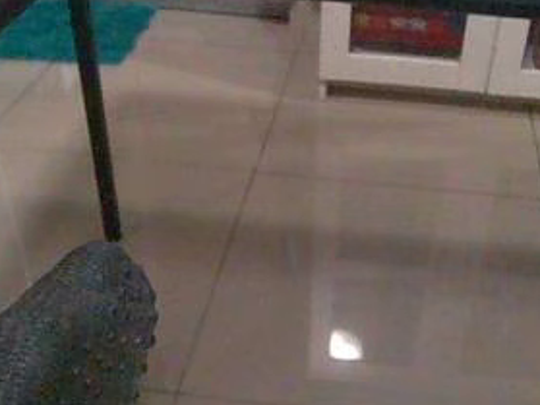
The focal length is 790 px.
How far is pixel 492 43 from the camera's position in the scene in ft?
5.01

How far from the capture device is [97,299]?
0.09m

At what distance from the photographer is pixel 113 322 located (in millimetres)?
90

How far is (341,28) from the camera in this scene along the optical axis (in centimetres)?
156.2

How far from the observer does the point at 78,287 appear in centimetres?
8.9
